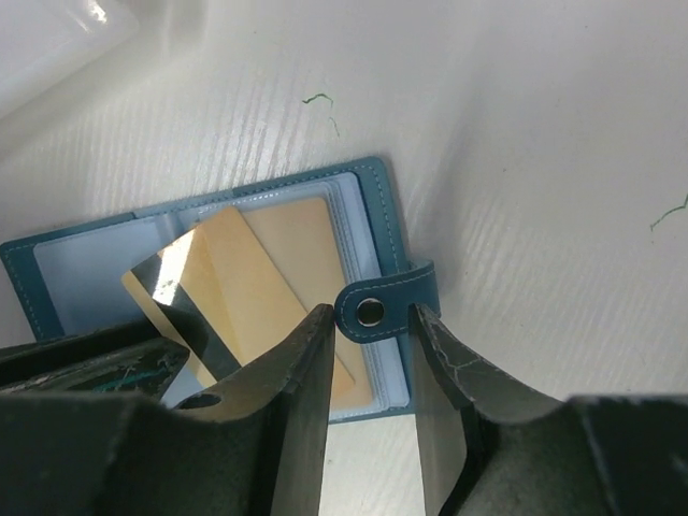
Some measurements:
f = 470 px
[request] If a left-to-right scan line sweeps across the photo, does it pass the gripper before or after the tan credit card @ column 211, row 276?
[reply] after
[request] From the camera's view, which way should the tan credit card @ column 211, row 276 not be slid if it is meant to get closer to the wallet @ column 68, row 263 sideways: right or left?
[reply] right
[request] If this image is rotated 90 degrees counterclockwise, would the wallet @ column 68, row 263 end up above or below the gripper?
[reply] below
